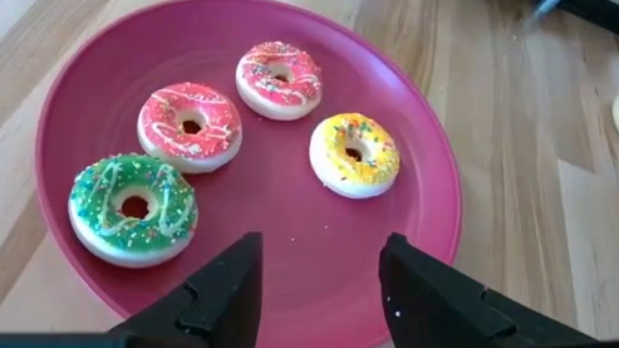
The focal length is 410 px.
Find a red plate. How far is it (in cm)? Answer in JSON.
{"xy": [181, 42], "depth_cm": 22.6}
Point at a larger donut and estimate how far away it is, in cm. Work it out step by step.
Pixel: (201, 148)
Endpoints: (144, 103), (238, 151)
Apparent span = √((238 − 144)² + (151 − 103)²) = 106 px
Actual span ≈ 5.0 cm
Depth = focal length × actual span ÷ apparent span = 410 × 5.0 ÷ 106 = 19.3 cm
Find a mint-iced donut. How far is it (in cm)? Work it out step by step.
Pixel: (136, 243)
Endpoints: (69, 211), (197, 211)
Apparent span = 197 − 69 = 128 px
Actual span ≈ 4.8 cm
Depth = focal length × actual span ÷ apparent span = 410 × 4.8 ÷ 128 = 15.4 cm
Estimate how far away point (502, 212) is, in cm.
24.7
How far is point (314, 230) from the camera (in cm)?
20.2
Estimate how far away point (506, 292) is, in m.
0.22
